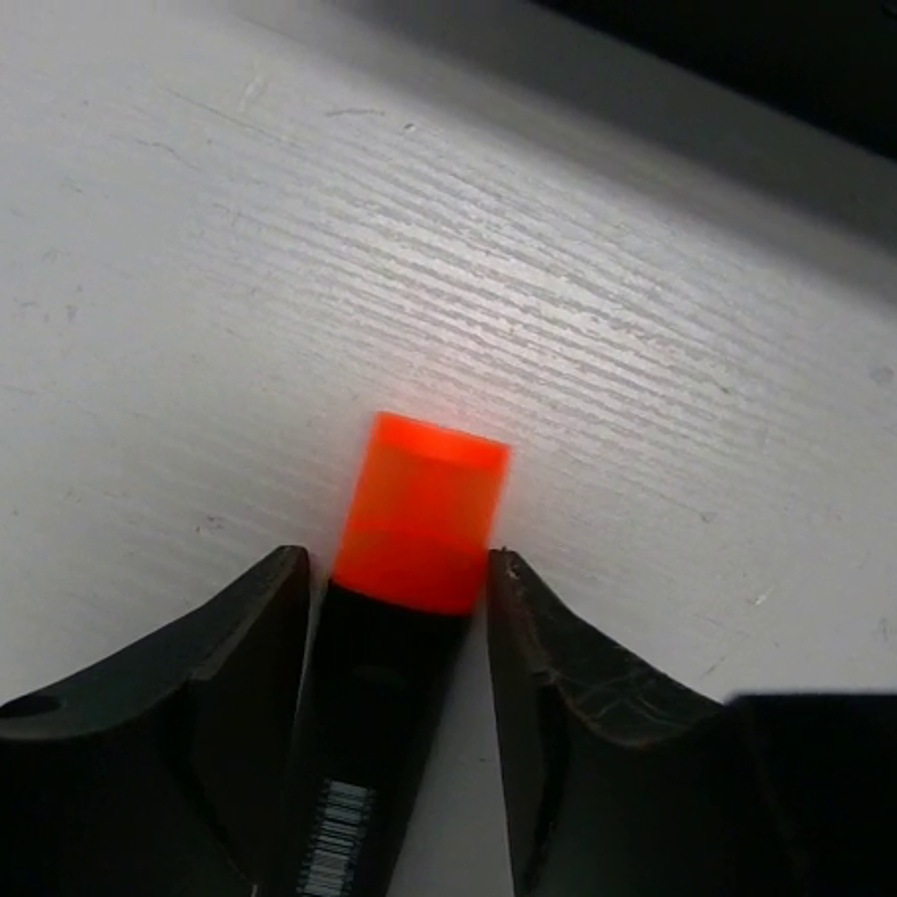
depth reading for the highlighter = 14 centimeters.
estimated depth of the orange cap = 14 centimeters.
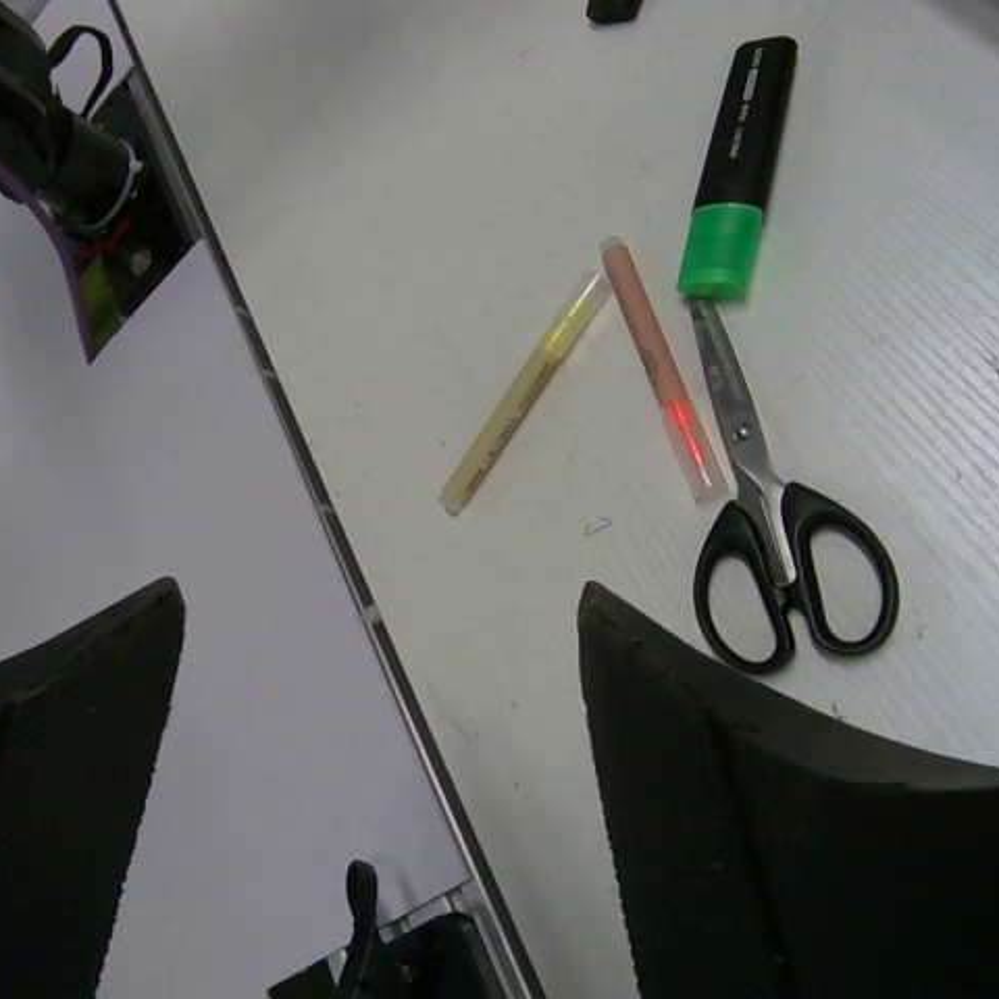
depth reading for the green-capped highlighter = 31 centimeters.
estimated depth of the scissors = 29 centimeters.
